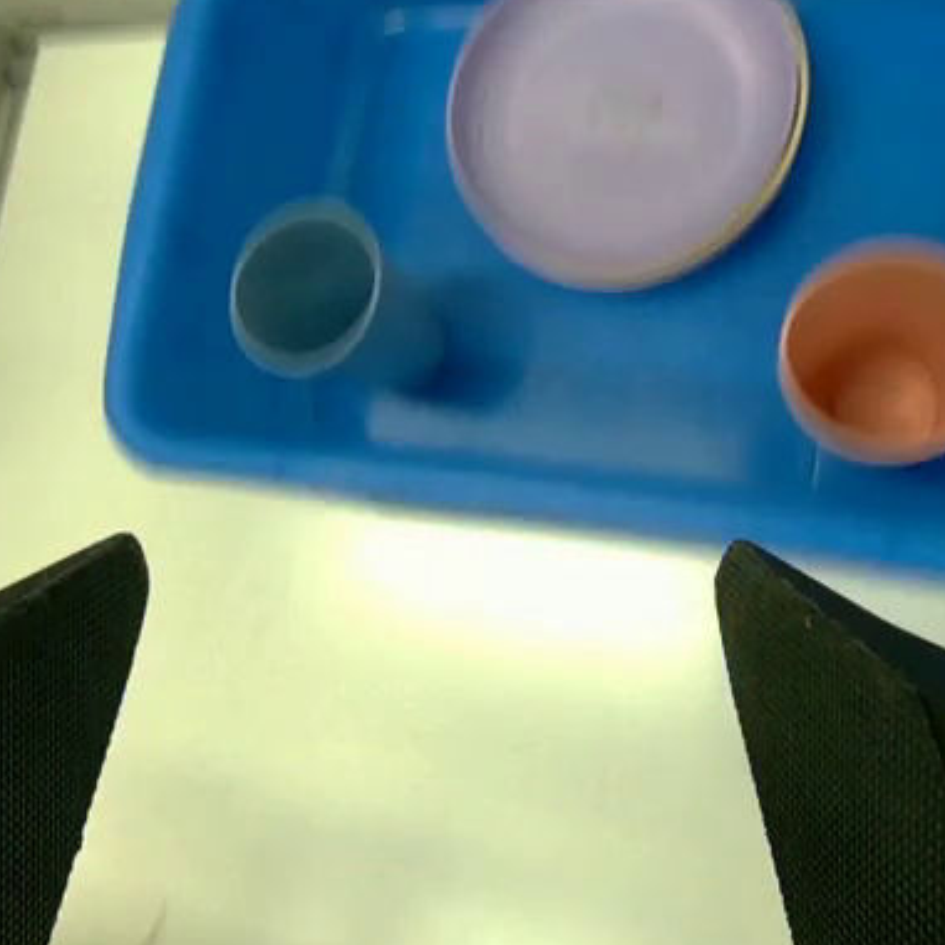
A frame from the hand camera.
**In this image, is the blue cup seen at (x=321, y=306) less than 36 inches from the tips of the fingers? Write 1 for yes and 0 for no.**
1

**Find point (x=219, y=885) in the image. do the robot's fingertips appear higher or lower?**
Higher.

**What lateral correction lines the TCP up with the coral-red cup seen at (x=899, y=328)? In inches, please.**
8 inches right.

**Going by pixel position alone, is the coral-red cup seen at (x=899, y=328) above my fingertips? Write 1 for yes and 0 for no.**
1.

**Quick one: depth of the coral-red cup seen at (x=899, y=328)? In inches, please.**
Around 18 inches.

